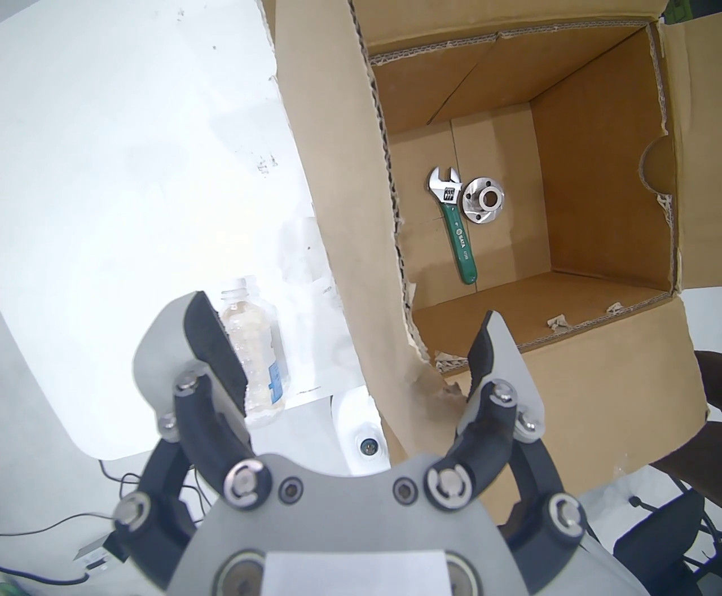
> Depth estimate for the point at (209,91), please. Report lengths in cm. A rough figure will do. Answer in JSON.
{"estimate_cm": 30}
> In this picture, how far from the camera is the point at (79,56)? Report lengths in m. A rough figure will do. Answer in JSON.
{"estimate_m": 0.28}
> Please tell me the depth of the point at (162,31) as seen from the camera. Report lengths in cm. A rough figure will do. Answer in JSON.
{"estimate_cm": 28}
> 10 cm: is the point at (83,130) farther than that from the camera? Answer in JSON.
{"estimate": true}
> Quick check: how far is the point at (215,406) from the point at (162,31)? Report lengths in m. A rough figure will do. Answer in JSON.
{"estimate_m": 0.44}
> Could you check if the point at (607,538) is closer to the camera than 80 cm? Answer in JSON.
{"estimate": false}
